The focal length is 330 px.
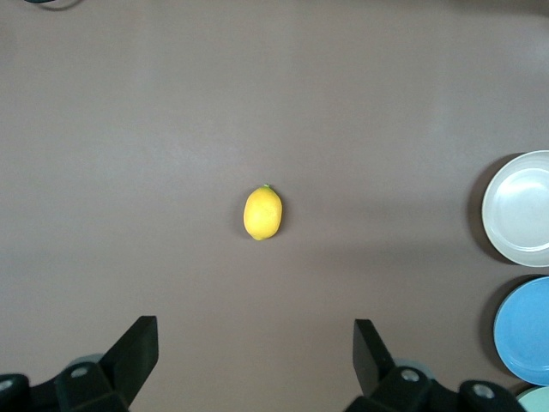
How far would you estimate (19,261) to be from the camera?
60.5 cm

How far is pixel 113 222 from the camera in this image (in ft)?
1.953

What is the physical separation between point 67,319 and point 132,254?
177mm

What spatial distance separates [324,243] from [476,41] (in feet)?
1.406

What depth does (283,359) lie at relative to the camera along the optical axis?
1.990 ft

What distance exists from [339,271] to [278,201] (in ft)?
0.564

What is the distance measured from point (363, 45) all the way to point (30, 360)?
0.829 m

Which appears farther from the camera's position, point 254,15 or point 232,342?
point 232,342

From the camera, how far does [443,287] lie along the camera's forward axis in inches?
23.24

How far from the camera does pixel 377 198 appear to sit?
1.907 ft

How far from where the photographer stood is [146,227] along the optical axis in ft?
1.951

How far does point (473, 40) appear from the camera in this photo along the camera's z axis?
21.97 inches

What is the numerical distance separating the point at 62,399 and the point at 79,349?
641 millimetres

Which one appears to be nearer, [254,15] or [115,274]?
[254,15]

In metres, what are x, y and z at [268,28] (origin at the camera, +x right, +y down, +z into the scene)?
(-0.014, -0.309, 0.564)

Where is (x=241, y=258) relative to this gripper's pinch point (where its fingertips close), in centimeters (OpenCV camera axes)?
(-5.3, 2.5, 43.1)

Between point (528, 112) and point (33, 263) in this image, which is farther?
point (33, 263)

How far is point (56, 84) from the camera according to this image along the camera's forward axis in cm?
57.9

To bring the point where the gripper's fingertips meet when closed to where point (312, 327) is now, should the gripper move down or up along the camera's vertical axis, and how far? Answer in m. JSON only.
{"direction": "down", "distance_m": 0.151}

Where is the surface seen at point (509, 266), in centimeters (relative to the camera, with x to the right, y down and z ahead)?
(41.4, 10.1, 58.5)

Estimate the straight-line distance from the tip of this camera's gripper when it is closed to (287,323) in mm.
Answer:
461

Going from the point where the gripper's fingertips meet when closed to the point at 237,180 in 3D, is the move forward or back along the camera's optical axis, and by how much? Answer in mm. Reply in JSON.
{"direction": "forward", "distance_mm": 420}

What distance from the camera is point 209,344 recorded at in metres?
0.608

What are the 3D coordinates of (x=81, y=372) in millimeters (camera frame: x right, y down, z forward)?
(-61, 51, 103)

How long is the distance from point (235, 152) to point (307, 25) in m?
0.248
